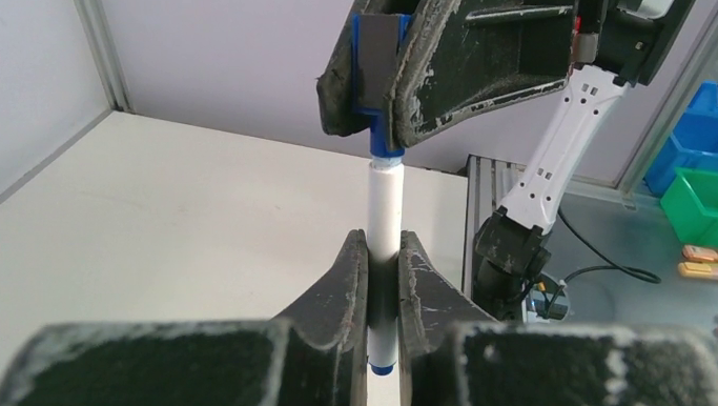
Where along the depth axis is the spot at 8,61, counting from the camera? Roughly 28.0 inches.
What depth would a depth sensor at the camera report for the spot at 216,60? About 33.8 inches from the camera.
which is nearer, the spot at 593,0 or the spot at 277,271 The spot at 593,0 is closest.
